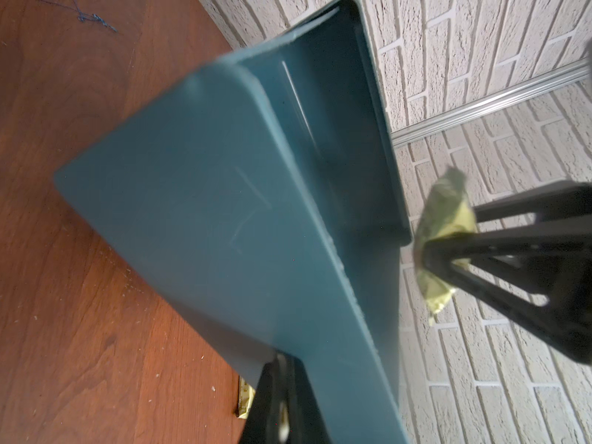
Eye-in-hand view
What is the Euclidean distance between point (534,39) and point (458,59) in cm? Straight line: 14.6 centimetres.
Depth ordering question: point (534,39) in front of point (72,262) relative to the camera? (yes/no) no
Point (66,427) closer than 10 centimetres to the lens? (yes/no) no
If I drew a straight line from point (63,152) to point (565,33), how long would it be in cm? It comes to 91.9 centimetres.
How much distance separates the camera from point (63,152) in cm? Looks like 19.2 centimetres.
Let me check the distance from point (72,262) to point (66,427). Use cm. Estimated: 10.4 centimetres.
